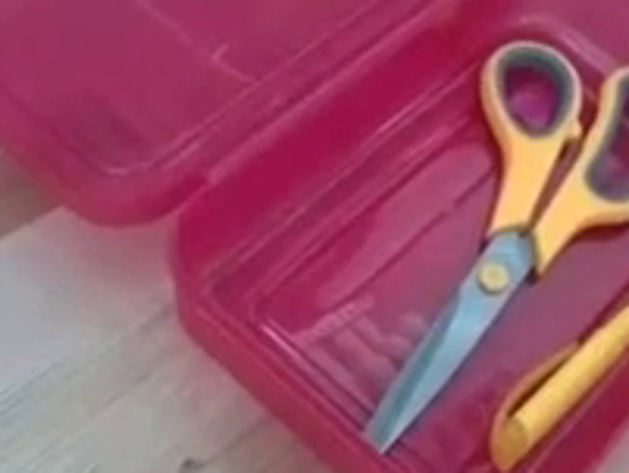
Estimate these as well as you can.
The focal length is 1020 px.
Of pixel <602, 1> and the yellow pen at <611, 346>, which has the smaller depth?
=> the yellow pen at <611, 346>
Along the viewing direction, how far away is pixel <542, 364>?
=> approx. 32.7 centimetres
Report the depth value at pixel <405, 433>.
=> approx. 31.0 centimetres
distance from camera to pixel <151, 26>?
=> approx. 37.5 centimetres
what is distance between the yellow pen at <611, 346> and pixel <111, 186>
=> approx. 17.1 centimetres
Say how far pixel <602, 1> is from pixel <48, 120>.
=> approx. 21.2 centimetres
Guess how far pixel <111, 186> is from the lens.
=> approx. 33.0 centimetres
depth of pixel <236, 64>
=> approx. 37.1 centimetres
